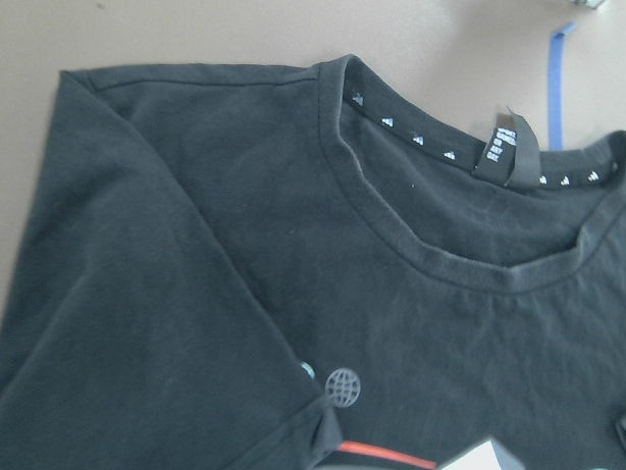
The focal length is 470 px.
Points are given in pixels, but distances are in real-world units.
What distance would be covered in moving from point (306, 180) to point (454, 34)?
0.478 feet

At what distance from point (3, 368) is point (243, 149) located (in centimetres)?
15.0

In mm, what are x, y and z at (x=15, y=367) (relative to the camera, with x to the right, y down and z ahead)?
(-126, 56, 202)

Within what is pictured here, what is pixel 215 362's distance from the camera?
0.221 m

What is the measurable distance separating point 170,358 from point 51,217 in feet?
0.284

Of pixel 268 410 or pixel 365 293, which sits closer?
pixel 268 410

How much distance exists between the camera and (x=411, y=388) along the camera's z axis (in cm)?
24.1

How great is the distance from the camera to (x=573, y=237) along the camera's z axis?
0.282m

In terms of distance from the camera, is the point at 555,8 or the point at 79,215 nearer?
the point at 79,215

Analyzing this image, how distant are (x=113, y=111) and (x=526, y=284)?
0.243 m

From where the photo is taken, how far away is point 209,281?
0.762 ft

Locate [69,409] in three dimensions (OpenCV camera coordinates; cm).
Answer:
(-10.5, 7.5, 20.5)

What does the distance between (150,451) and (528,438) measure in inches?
7.41

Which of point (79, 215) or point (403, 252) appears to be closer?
point (79, 215)

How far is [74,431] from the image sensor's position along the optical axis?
0.202m

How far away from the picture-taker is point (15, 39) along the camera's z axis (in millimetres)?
245

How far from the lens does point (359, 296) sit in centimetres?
24.8

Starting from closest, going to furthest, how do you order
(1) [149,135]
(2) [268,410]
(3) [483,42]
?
(2) [268,410] < (1) [149,135] < (3) [483,42]

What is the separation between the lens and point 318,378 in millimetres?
233

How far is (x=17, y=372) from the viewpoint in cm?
20.2

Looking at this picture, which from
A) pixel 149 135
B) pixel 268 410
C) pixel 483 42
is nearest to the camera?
pixel 268 410

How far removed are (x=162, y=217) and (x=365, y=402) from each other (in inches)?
5.37

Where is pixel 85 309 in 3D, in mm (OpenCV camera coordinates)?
(-104, 34, 217)
